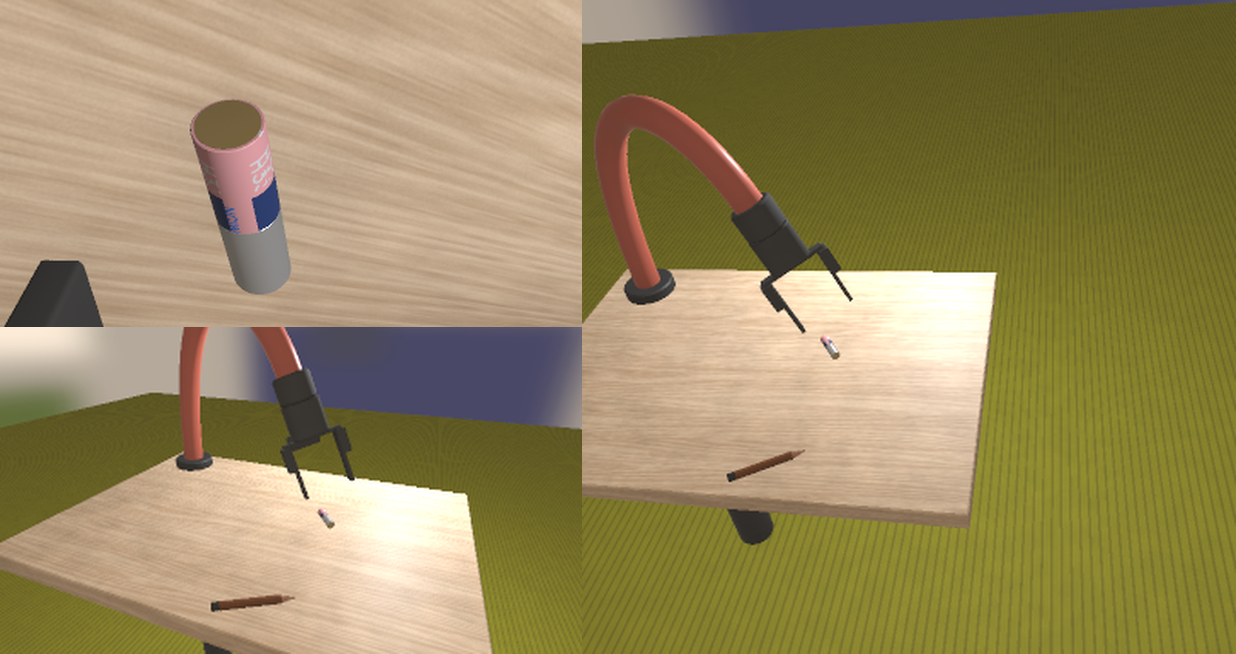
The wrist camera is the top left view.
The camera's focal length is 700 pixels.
### In a straight line, how far is the battery at pixel (243, 192) from the fingertips? Reply in plain English.
About 0.042 meters straight-line.

